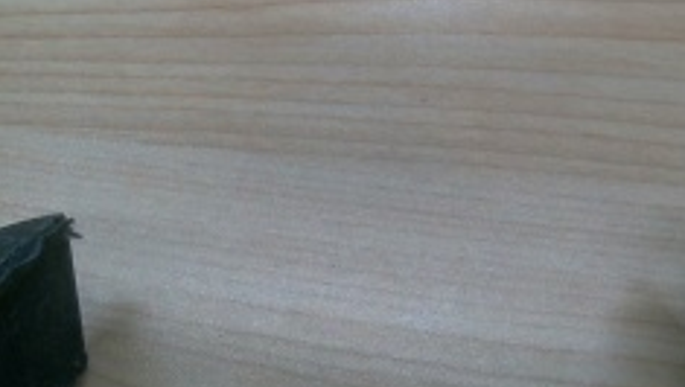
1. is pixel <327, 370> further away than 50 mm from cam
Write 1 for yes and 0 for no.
1
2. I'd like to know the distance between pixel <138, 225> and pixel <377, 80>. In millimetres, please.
About 53 mm
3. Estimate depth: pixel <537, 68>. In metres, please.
About 0.126 m
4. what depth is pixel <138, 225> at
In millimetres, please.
About 110 mm
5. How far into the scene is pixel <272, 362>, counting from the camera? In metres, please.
About 0.100 m
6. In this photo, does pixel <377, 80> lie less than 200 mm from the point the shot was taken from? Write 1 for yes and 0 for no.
1
